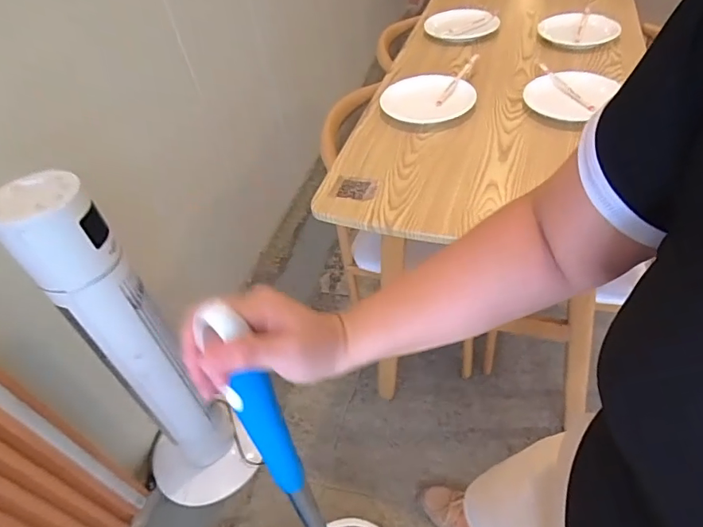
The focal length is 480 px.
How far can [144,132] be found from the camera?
188.2 cm

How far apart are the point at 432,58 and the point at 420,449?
38.79 inches

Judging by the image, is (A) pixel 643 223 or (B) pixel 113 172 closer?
(A) pixel 643 223

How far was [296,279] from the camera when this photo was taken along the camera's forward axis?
62.54 inches

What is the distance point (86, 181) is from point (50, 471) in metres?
1.15

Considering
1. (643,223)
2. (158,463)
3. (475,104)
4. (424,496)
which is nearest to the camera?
(643,223)

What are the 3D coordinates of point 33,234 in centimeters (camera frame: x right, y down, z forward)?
(-43.0, -4.1, 70.6)

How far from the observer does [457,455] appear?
1144 mm

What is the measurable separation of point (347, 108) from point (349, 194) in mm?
342

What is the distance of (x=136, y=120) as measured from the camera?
1806 millimetres

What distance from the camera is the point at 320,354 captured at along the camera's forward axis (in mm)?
336

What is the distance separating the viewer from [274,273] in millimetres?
1710

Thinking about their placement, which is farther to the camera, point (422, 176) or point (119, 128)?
point (119, 128)

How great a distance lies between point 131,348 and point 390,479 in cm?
67.5

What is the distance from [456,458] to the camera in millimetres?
1141

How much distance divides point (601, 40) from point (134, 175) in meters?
1.73

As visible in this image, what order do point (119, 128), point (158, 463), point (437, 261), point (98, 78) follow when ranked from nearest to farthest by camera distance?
point (437, 261), point (158, 463), point (98, 78), point (119, 128)

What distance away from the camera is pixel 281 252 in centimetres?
169.0

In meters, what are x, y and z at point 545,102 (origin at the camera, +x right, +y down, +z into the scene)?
(0.379, -0.312, 0.886)

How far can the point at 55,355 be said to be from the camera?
1.25m

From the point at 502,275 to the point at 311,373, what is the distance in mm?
158

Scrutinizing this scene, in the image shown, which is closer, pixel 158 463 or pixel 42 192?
pixel 42 192

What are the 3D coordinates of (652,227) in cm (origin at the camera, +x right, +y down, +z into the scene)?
(17.3, -2.0, 25.7)
